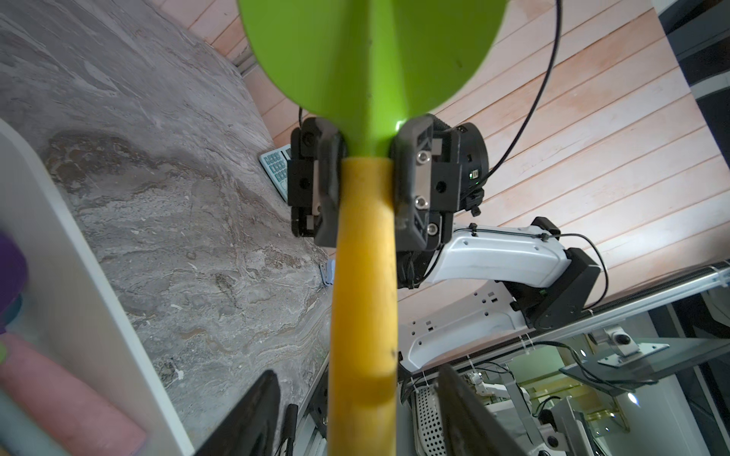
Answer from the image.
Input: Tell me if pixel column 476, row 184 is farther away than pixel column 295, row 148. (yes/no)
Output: yes
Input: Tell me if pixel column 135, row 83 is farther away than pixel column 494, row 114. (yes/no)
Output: no
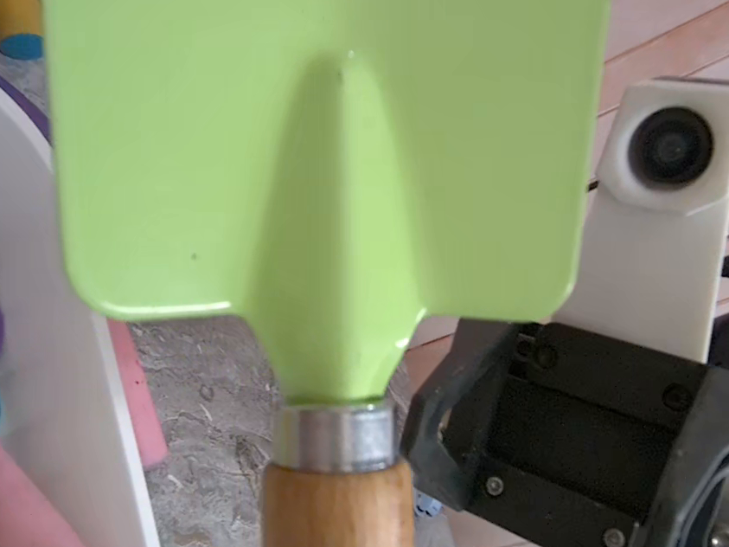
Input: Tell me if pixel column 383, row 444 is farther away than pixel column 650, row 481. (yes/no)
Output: no
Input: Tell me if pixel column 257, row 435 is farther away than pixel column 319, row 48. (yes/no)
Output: yes
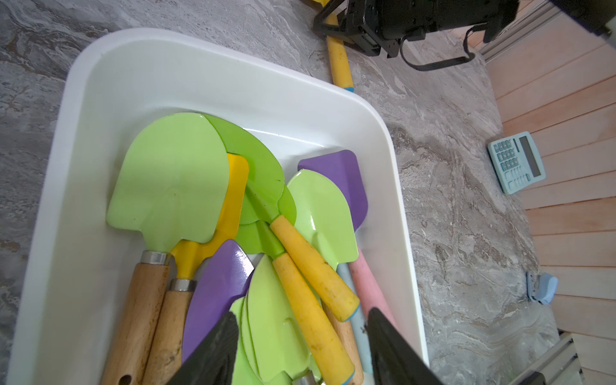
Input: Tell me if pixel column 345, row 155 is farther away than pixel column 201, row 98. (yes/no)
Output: yes
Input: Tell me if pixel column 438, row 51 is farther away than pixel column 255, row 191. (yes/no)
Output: yes
